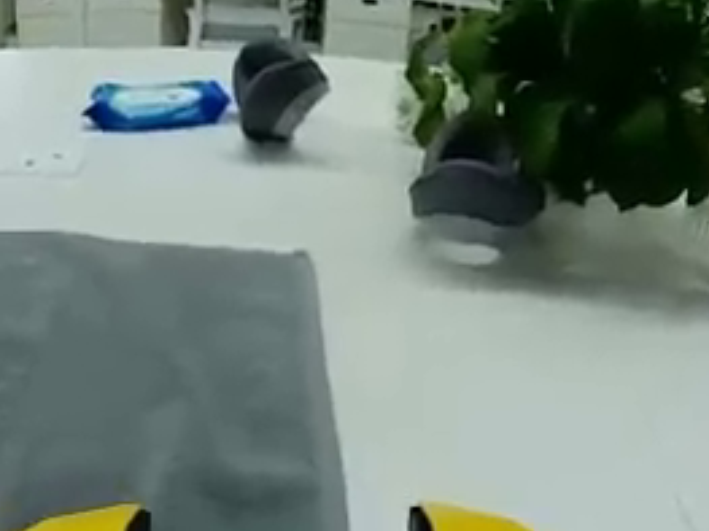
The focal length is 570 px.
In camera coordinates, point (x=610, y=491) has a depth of 11.1 inches.
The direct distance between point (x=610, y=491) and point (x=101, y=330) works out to 12.7 inches.
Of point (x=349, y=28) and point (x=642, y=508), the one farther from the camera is point (x=349, y=28).
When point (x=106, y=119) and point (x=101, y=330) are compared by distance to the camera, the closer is point (x=101, y=330).
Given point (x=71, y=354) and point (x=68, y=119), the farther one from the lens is point (x=68, y=119).
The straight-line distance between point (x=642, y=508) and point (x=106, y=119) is 25.6 inches.
